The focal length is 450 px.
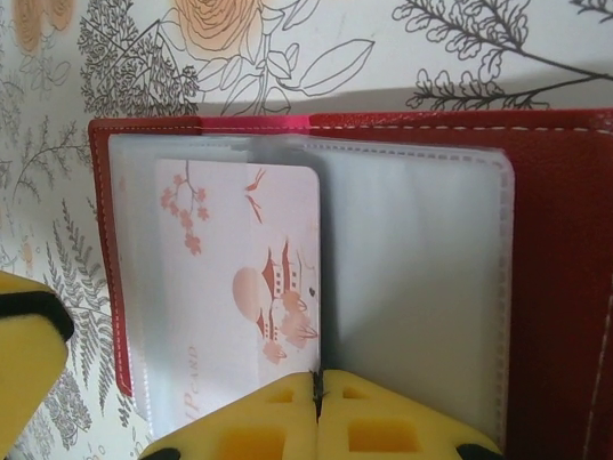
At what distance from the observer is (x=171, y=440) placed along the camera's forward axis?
0.218ft

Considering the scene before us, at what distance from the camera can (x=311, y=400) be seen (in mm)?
78

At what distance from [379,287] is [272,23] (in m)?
0.067

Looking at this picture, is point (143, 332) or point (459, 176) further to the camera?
point (143, 332)

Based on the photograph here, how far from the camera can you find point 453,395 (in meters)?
0.075

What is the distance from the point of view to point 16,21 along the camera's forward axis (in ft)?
0.721

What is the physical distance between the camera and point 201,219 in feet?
0.353

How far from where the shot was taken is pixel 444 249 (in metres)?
0.071

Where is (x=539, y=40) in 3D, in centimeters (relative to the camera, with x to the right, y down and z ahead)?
(3.6, -2.9, 6.7)

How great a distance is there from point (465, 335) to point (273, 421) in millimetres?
34

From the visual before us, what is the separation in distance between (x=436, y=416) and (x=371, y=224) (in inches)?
1.31

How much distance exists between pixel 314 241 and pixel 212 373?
54 millimetres

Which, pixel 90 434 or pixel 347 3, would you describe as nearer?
pixel 347 3

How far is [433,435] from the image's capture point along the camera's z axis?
0.216ft

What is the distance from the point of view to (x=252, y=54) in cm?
11.0

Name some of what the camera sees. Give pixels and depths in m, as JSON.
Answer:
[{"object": "red cover", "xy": [589, 236], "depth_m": 0.062}]

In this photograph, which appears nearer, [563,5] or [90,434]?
[563,5]

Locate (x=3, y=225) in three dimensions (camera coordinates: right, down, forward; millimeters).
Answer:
(-192, -3, 282)
